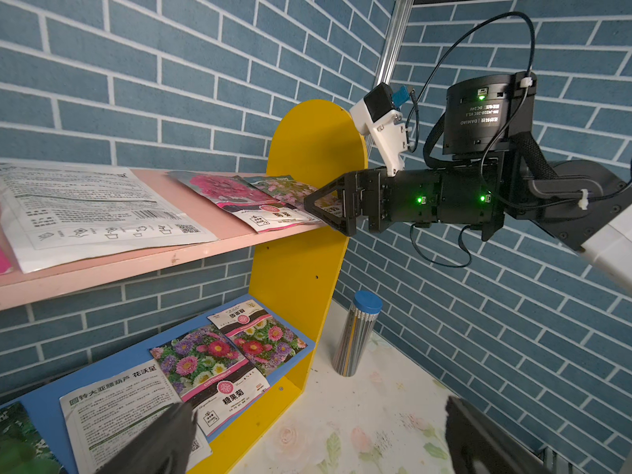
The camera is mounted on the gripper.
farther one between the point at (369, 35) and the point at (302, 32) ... point at (369, 35)
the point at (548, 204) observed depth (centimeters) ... 21.6
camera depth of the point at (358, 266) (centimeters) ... 91.8
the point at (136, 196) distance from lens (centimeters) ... 25.3
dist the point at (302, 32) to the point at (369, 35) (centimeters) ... 23.1
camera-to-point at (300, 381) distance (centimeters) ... 57.0
